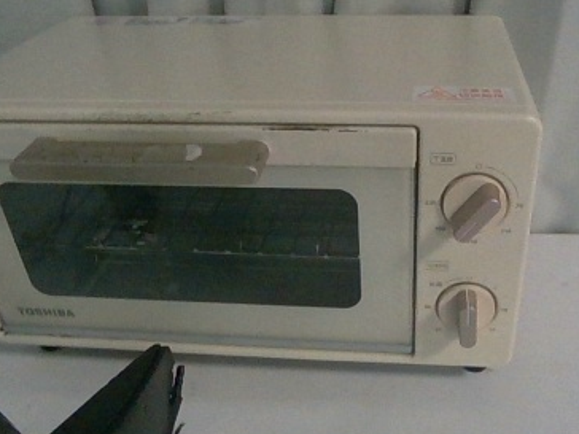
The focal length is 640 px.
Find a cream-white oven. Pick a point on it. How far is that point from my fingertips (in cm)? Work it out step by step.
Where the fingertips would meet: at (401, 350), depth ≈ 10.0 cm
Cream-white oven: at (299, 188), depth ≈ 36.0 cm
Ahead = object depth - fingertip depth = 36.0 - 10.0 = 26.0 cm
Right of the fingertips ≈ -3.7 cm
Down from the fingertips ≈ -3.4 cm
Straight-line distance = sqrt(ahead^2 + right^2 + down^2) = sqrt(26.0^2 + (-3.7)^2 + (-3.4)^2) = 26.5 cm
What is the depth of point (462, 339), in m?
0.388
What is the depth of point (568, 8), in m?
0.477
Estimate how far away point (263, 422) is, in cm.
41.8
